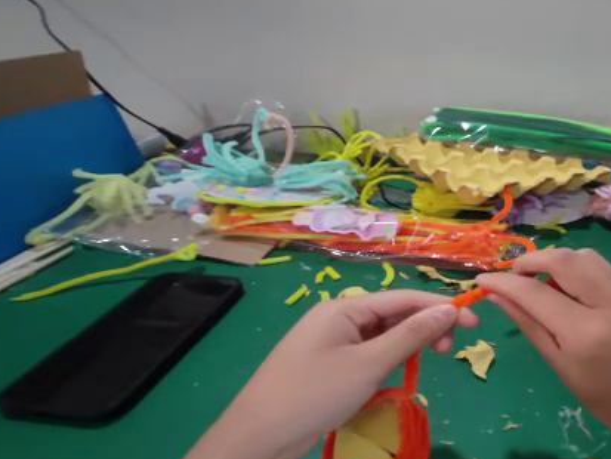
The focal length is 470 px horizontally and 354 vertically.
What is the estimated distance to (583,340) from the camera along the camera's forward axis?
157 millimetres

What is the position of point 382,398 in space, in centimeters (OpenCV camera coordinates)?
(3.7, 11.3, 23.9)

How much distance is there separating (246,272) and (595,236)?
0.379 meters

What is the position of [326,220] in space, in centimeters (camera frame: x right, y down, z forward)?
(2.2, -1.3, 51.1)

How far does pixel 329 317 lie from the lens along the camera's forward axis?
0.705 feet

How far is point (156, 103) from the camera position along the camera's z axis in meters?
0.796

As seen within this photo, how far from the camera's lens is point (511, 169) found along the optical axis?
19.07 inches

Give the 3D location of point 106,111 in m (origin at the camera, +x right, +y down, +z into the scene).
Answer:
(-0.210, -0.178, 0.657)

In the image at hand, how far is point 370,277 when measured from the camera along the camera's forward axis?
460mm

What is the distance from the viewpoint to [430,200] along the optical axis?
535 millimetres

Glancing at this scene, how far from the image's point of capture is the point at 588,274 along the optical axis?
0.166 metres

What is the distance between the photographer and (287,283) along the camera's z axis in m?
0.477

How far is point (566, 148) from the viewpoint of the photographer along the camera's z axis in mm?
499
